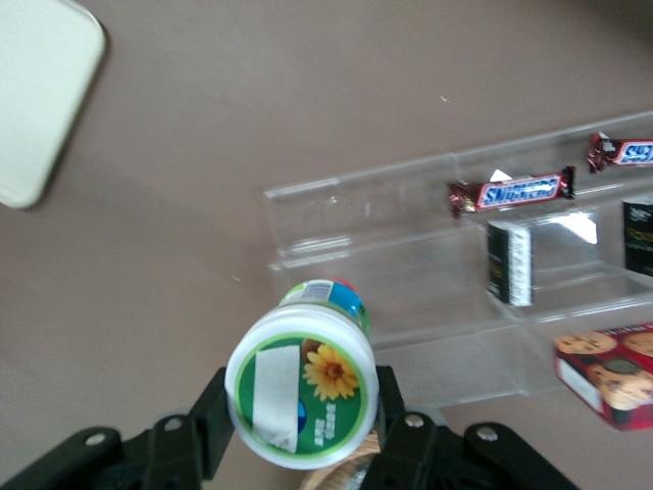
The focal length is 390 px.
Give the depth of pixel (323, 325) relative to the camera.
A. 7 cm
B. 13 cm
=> B
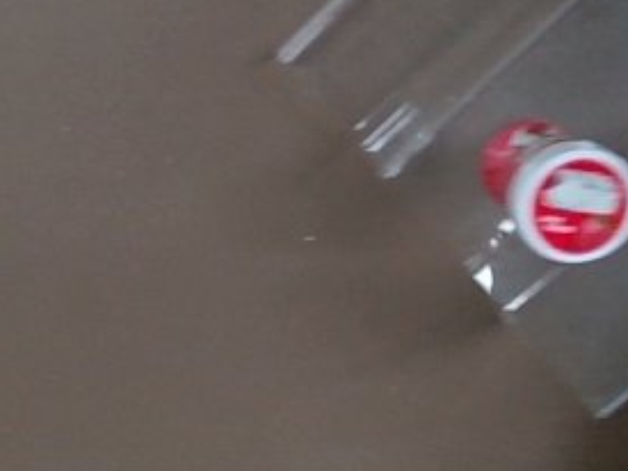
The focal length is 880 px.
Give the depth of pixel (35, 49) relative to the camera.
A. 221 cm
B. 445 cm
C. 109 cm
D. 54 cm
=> D
